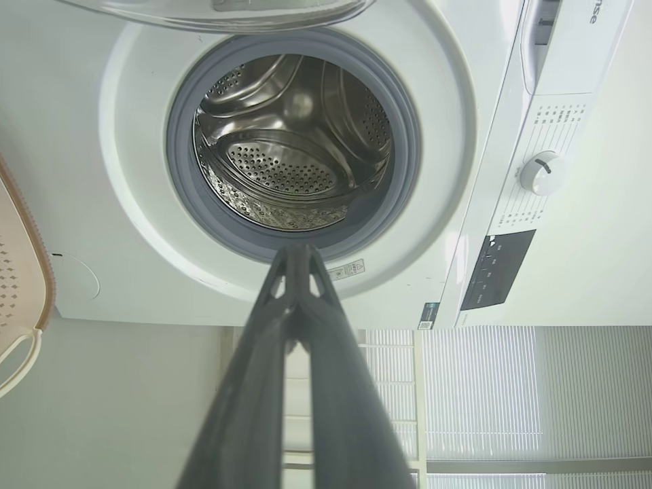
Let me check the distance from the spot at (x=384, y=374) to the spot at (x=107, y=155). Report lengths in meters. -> 1.749 meters
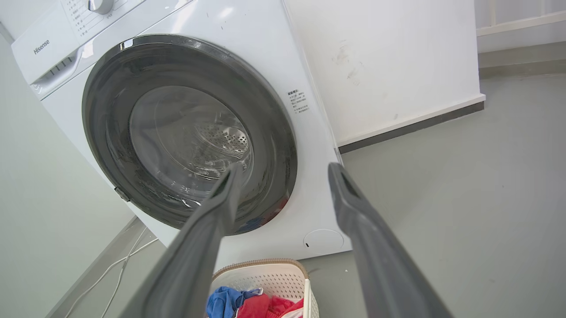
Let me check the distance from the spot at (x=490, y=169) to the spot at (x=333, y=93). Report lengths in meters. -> 0.633 meters
